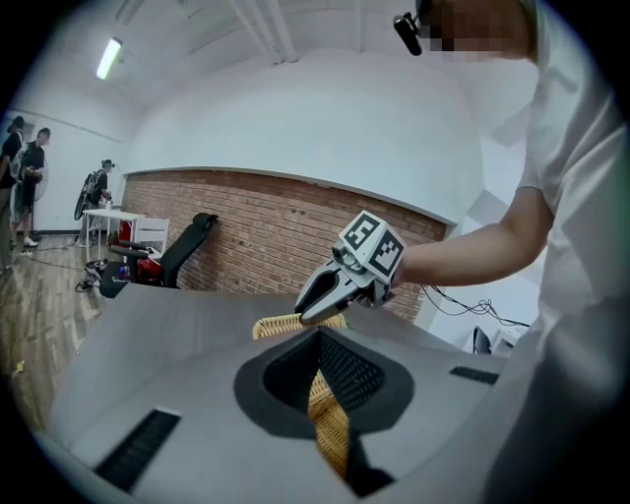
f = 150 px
Of the brick wall @ (246, 232) and point (332, 301), the one with the larger depth is the brick wall @ (246, 232).
Of point (307, 201) and point (448, 303), the one with the larger depth is point (307, 201).
Of point (367, 258) and point (241, 171), the one with the larger depth is point (241, 171).
Of point (324, 346) and point (196, 229), the one with the larger depth is point (196, 229).
Taking depth into account, the brick wall @ (246, 232) and point (241, 171) are 52.5 centimeters apart.
